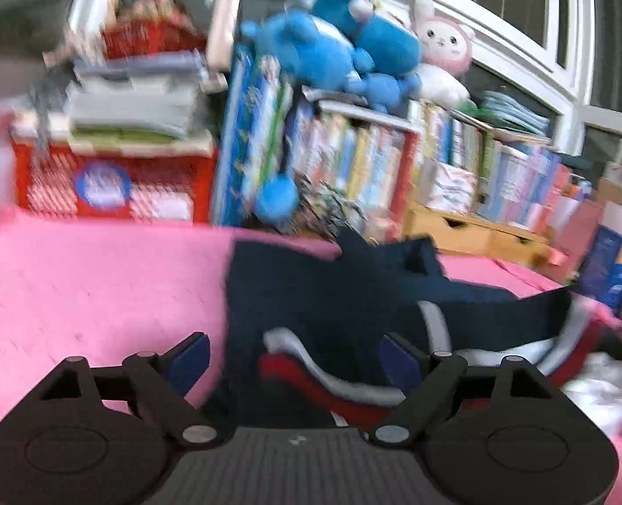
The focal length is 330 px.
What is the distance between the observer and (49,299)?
261 millimetres

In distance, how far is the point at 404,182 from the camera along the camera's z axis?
60.7 cm

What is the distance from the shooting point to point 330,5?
0.467 m

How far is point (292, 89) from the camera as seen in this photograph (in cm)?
48.9

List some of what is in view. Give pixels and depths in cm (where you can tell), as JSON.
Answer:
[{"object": "red plastic crate", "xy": [114, 185], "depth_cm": 43.0}, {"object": "white-framed window", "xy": [562, 32]}, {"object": "pink textured mat", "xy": [79, 291], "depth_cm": 29.2}]

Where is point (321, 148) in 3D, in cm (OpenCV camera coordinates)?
(1.9, -18.1, 55.5)

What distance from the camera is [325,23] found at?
470 mm

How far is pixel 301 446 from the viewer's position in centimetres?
5.5

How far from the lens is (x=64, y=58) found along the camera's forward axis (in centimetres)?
37.9

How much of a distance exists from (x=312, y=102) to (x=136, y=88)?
0.286 meters

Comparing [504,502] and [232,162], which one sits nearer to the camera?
[504,502]

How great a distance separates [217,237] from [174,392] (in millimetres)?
452

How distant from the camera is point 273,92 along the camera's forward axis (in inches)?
18.60

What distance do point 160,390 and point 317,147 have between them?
1.733 feet

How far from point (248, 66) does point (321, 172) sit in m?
0.225

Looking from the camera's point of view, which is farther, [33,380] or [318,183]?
[318,183]

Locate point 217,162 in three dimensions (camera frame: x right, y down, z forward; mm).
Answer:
(-142, -138, 476)

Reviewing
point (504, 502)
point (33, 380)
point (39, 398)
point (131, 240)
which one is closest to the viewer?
point (504, 502)
